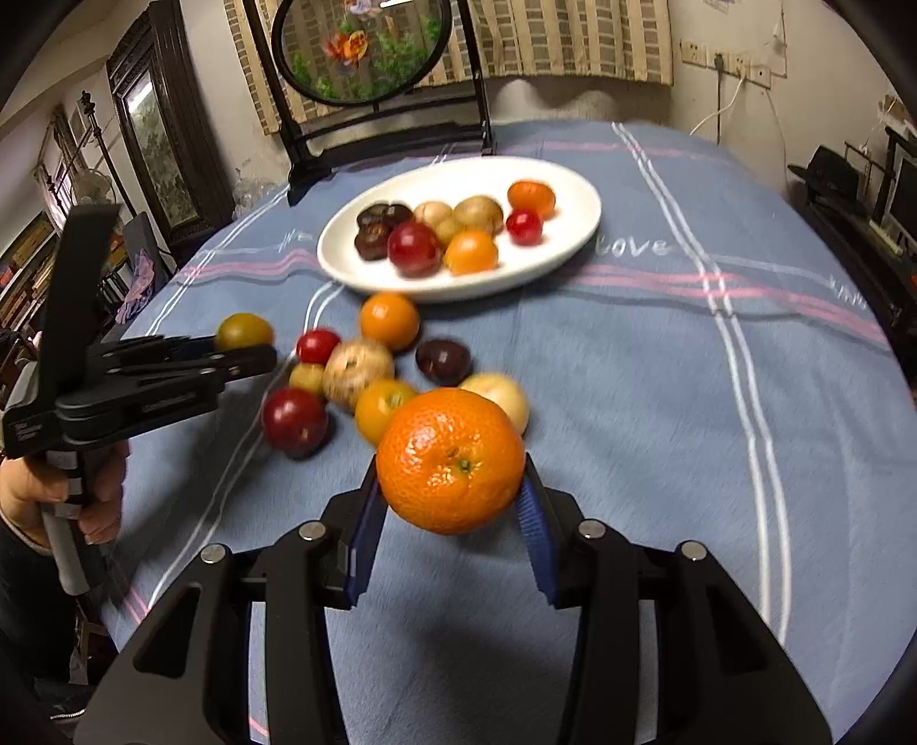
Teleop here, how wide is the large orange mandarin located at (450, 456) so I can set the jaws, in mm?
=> 42 mm
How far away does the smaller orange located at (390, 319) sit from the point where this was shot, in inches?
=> 8.4 in
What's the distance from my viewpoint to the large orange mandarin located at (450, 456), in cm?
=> 9.2 cm
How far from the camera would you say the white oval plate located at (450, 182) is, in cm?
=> 36.5 cm
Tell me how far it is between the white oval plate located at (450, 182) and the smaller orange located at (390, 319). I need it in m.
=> 0.245 m
